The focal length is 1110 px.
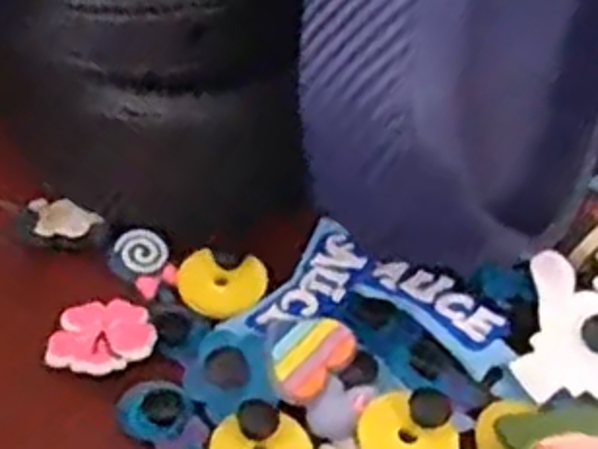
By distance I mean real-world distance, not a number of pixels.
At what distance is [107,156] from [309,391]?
0.094 meters

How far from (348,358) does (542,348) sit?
5.1cm

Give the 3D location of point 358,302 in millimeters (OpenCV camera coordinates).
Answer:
(16, 21, 308)

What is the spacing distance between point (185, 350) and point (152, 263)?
0.036 meters

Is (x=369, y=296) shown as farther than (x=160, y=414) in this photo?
Yes

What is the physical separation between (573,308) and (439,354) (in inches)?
1.48

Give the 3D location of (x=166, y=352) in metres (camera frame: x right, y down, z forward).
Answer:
(-0.035, 0.033, 0.288)

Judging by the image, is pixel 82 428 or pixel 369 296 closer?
pixel 82 428

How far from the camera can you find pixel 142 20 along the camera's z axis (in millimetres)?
311

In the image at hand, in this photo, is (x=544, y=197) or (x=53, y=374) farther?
(x=544, y=197)

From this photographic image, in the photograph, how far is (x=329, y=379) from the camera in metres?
0.284

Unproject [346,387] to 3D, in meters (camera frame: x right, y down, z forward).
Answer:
(0.012, 0.042, 0.287)

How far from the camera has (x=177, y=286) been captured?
31.2 centimetres

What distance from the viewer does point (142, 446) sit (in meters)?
0.275

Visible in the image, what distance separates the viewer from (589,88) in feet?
1.011

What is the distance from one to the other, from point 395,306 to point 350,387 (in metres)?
0.031

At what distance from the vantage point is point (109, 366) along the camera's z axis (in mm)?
282

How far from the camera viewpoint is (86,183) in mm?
322

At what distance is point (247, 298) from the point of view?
1.013 ft

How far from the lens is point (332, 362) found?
28.4 cm

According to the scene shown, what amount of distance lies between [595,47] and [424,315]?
0.083 m
